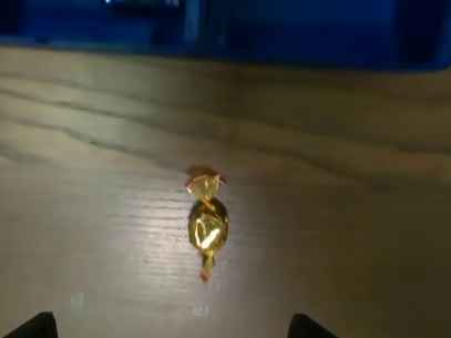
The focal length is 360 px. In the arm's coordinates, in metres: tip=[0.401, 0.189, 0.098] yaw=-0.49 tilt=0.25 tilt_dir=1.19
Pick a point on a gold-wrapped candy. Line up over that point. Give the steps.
Gold-wrapped candy: at (207, 225)
Spot straight below the gripper: (184, 209)
Gap right in the picture ≈ 0.014 m
Gap up in the picture ≈ -0.005 m
Picture right, in the arm's axes = (cos(yaw), sin(yaw)) = (cos(-0.49), sin(-0.49)) = (0.882, -0.471)
Picture up, in the arm's axes = (-sin(yaw), cos(yaw)) = (0.471, 0.882)
Move = gap right · picture right + gap up · picture up = 0.014 · (0.882, -0.471) + (-0.005) · (0.471, 0.882) = (0.010, -0.011) m
Target = tip + move = (0.401, 0.189) + (0.010, -0.011) = (0.411, 0.178) m
Length of the move = √(0.010² + (-0.011)²) = 0.015 m
Lined up to begin with (within 0.02 m)? 0.015 < 0.02, so yes
